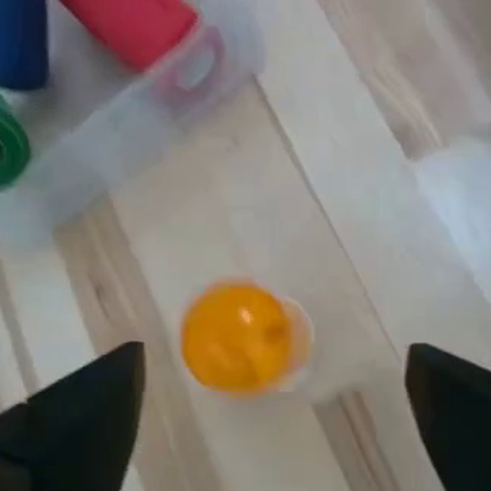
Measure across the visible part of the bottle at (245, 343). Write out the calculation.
True size ≈ 3.7 cm
Endpoints: (245, 280), (245, 396)
Size in the image = 396 − 280 = 116 px
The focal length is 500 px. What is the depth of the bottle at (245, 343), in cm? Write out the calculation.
Depth = focal length × true size / size in the image = 500 × 3.7 / 116 = 15.9 cm
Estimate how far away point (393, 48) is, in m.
0.235
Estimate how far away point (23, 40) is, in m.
0.239
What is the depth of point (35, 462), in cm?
6.0
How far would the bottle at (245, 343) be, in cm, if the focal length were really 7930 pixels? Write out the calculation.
Depth = focal length × true size / size in the image = 7930 × 3.7 / 116 = 252.9 cm
